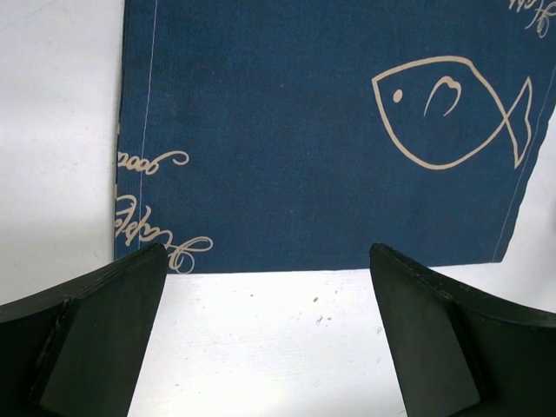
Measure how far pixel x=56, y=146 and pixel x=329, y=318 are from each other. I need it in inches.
Approximately 11.3 inches.
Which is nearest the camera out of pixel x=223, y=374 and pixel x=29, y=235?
That's pixel x=29, y=235.
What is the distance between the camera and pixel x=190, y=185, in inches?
10.2 inches, roughly.
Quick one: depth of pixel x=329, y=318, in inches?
I'd say 14.2 inches.
